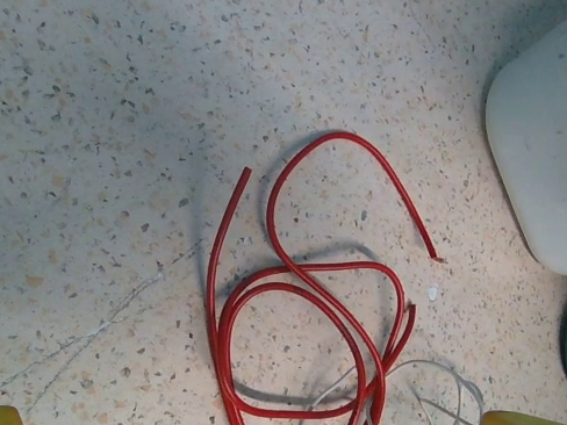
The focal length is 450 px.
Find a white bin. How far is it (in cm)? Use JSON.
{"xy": [550, 110], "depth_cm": 22.9}
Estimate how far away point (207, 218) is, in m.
0.183
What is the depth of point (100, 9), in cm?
16.4
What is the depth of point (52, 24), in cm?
15.6
